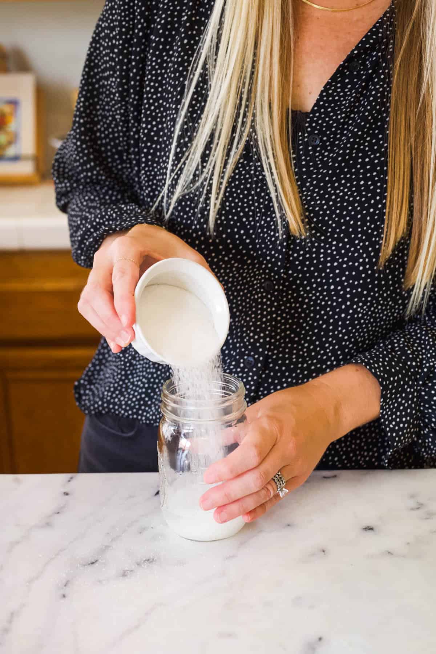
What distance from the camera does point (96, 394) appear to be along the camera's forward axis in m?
1.00

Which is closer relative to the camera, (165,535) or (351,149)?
(165,535)

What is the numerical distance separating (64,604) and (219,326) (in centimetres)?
30

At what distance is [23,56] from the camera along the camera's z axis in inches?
80.4

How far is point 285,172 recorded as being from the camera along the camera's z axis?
0.84 metres

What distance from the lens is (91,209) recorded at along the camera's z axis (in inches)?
36.9

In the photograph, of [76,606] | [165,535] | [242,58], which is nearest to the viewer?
[76,606]

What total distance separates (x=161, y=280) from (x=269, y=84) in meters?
0.32

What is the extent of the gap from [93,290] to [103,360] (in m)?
0.40

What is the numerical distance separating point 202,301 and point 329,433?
21 centimetres

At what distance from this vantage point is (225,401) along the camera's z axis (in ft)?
2.10

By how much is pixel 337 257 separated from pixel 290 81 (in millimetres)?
240

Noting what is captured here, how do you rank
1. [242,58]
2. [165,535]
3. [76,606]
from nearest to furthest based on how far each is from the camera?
[76,606] → [165,535] → [242,58]

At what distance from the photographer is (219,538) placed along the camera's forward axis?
0.62m

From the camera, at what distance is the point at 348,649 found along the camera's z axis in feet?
1.58

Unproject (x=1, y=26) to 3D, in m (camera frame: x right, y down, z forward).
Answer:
(-0.67, -0.93, 2.01)

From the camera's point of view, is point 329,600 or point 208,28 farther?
point 208,28

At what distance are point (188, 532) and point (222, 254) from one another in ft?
1.34

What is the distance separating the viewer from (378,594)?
539 millimetres

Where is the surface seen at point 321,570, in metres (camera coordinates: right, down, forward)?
(0.09, 0.21, 0.57)

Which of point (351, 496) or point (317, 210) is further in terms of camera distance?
point (317, 210)

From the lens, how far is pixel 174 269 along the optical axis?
67 cm

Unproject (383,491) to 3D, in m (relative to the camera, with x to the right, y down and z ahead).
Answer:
(0.18, 0.18, 0.69)
